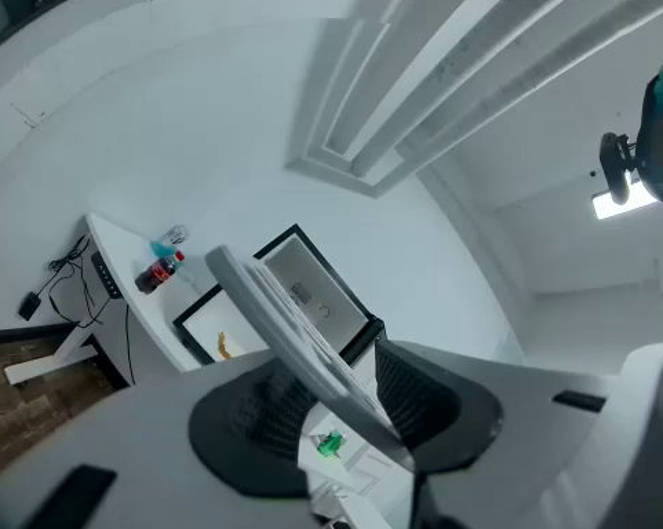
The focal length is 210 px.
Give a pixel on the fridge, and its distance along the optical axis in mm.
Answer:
(303, 280), 837 mm

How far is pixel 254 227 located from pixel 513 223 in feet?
7.838

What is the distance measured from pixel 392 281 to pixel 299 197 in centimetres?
81.1

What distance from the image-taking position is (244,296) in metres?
0.073

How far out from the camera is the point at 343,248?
4.169 ft

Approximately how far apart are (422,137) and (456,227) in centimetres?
95.9

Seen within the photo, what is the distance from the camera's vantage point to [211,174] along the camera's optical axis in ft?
2.551

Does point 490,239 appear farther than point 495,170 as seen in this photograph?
Yes

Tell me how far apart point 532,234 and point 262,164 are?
2.521 meters

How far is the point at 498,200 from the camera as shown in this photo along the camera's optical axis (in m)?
1.647

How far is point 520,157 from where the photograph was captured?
1206 millimetres

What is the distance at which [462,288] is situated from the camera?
1600 millimetres

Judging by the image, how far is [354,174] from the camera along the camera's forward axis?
1386 millimetres

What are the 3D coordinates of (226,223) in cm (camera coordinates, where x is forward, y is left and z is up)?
(105.8, 57.4, 21.1)

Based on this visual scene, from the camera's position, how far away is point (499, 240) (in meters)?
1.892

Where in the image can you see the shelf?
(291,329)

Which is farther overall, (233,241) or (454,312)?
(454,312)

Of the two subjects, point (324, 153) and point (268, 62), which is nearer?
point (268, 62)

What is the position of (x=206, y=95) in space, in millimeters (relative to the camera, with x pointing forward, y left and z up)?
(415, 356, 452)
